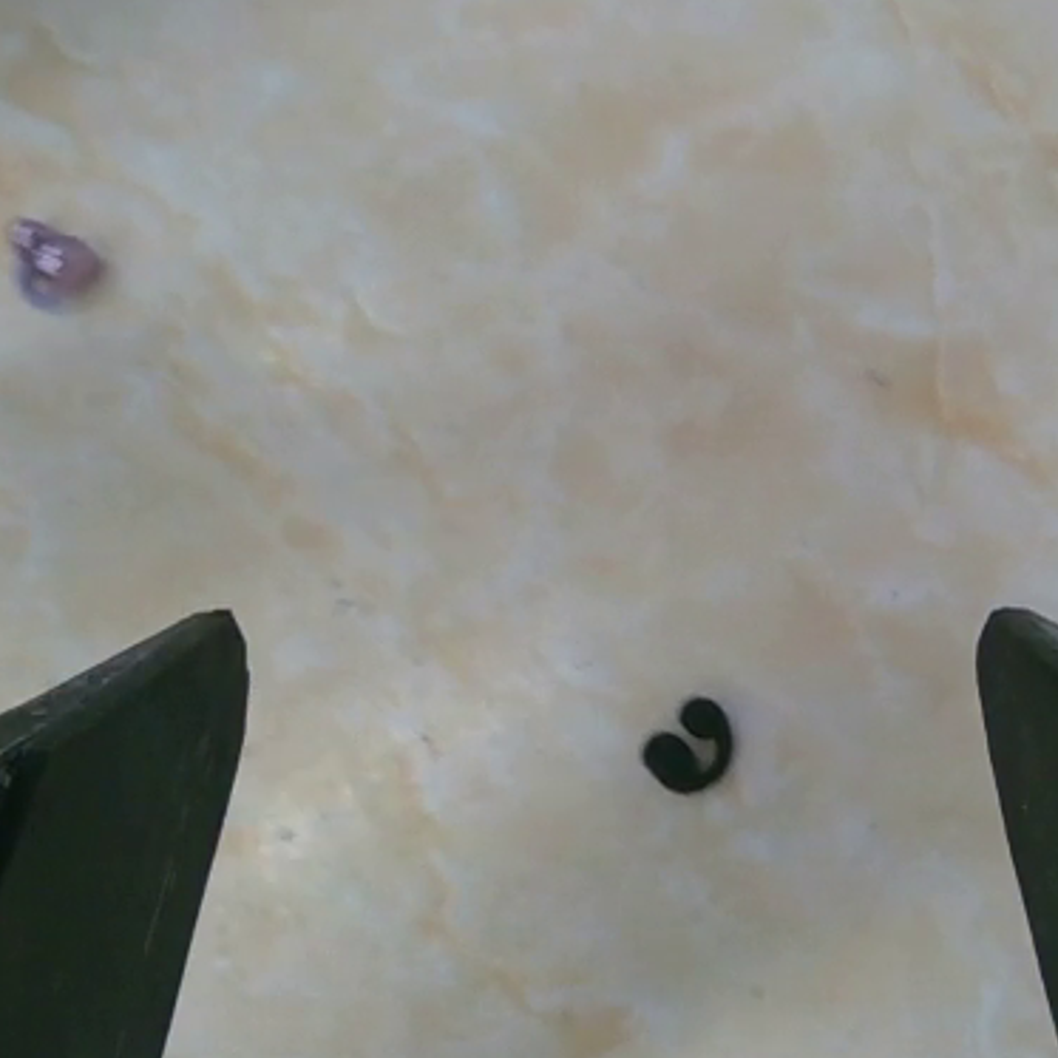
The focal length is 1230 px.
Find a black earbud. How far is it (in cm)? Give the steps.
Position in the image: (673, 761)
Edges: (661, 782), (727, 716)
Size in pixels = √((727 − 661)² + (782 − 716)²) = 93 px
Real size ≈ 2.6 cm
Distance from the camera = focal length × real size ÷ size in pixels = 1230 × 2.6 ÷ 93 = 34.4 cm
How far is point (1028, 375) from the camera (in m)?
0.372
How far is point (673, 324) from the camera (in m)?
0.380
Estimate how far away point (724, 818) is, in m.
0.345
